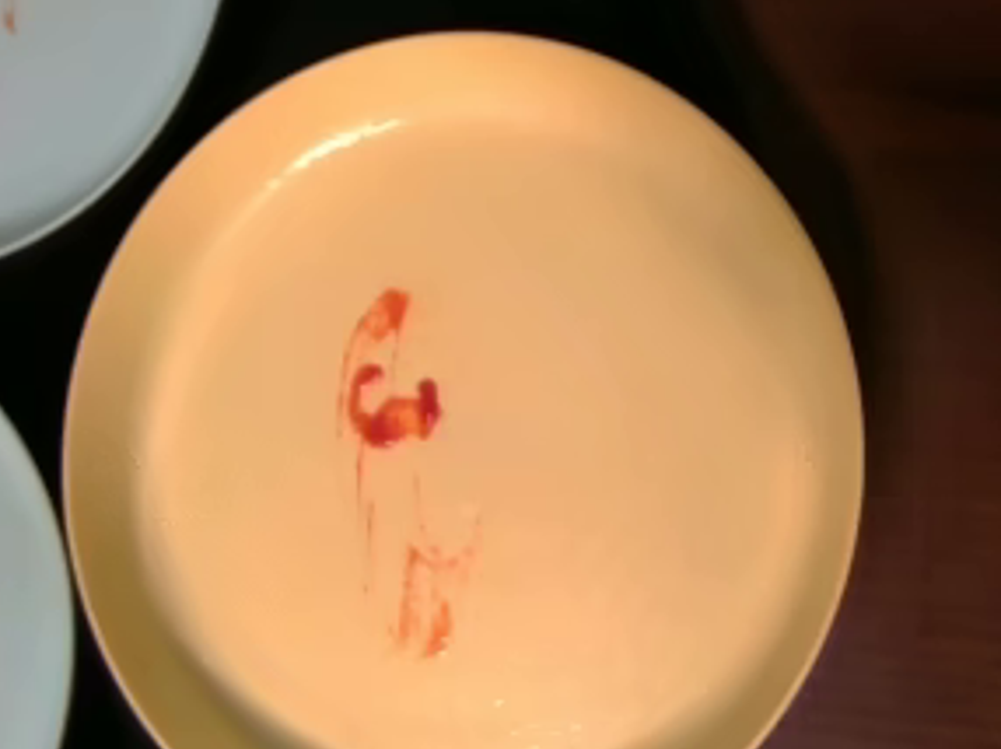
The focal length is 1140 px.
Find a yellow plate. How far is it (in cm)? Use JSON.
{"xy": [463, 435], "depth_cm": 26.2}
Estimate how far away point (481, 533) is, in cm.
25.9
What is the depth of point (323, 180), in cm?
27.2
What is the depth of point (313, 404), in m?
0.270
